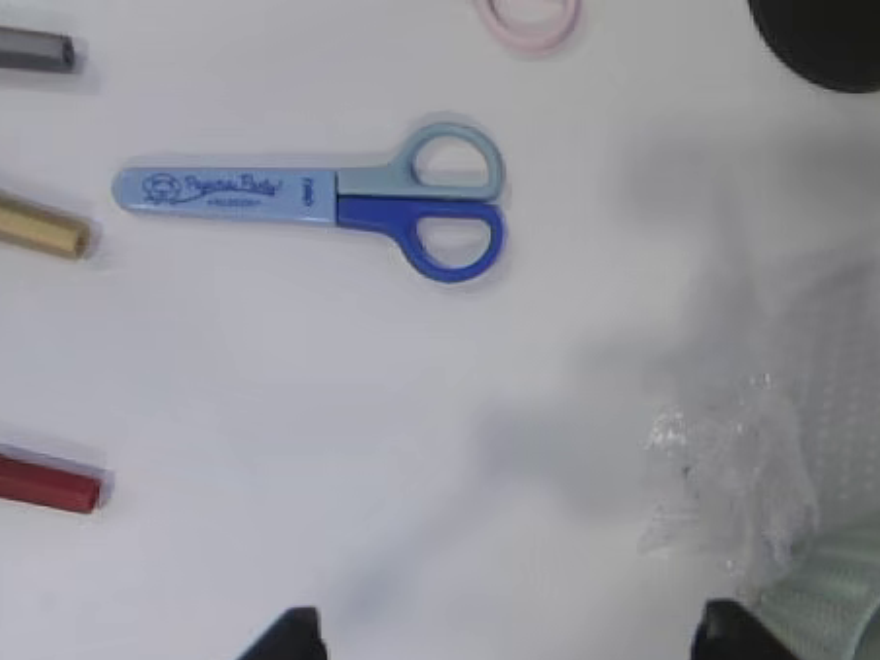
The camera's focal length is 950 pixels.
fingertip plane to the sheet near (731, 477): 19.6 centimeters
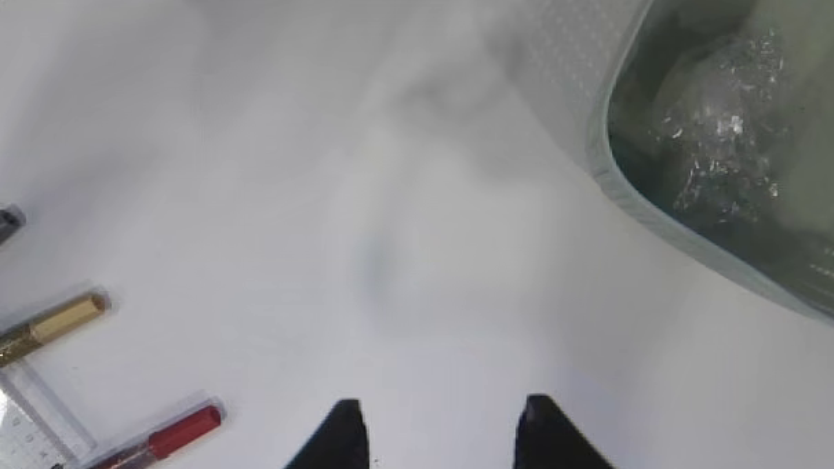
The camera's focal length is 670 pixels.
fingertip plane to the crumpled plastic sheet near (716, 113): 19.6 centimeters
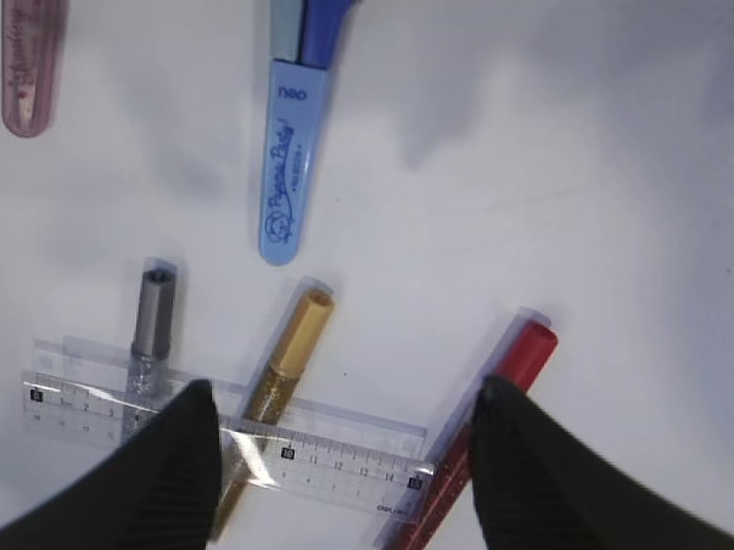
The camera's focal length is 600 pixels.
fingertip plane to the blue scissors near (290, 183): 9.1 centimeters
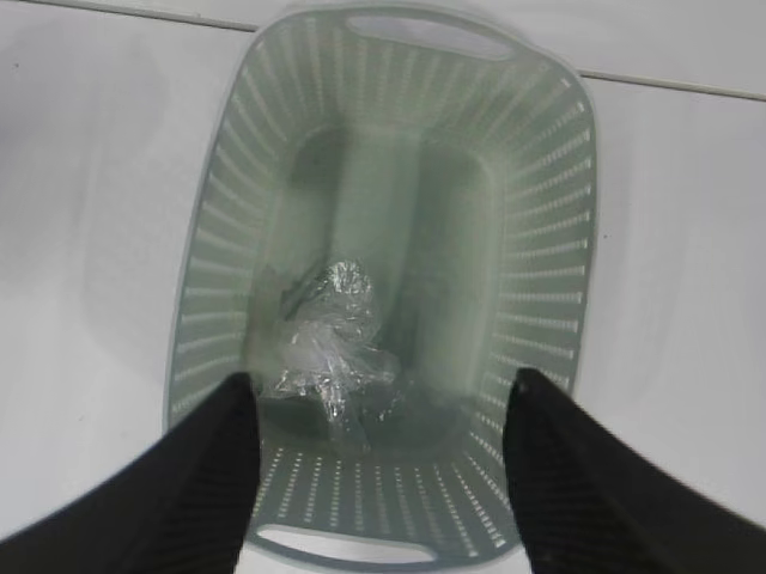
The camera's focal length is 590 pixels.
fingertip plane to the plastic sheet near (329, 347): 13.5 centimeters
